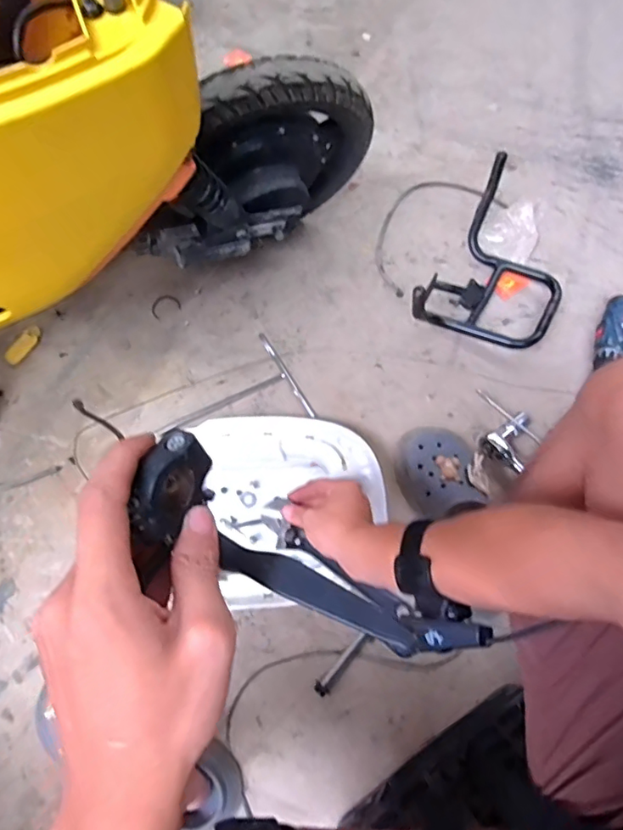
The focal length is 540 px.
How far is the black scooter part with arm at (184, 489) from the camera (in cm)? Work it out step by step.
Edges: (162, 436), (413, 655)
Actual size ≈ 15.8 cm
Apparent size = √((413 − 162)² + (655 − 436)²) = 333 px
Distance = focal length × actual size / apparent size = 540 × 15.8 / 333 = 25.6 cm
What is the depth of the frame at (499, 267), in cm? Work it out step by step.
Edges: (507, 158), (412, 315)
Actual size ≈ 30.2 cm
Apparent size = √((507 − 412)² + (315 − 158)²) = 184 px
Distance = focal length × actual size / apparent size = 540 × 30.2 / 184 = 88.6 cm
